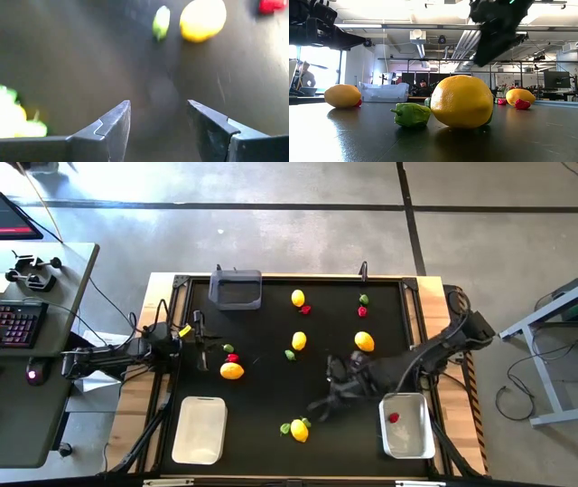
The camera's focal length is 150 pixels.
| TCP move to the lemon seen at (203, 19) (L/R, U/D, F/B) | Right: 6 cm, up: 6 cm, forward: 11 cm |
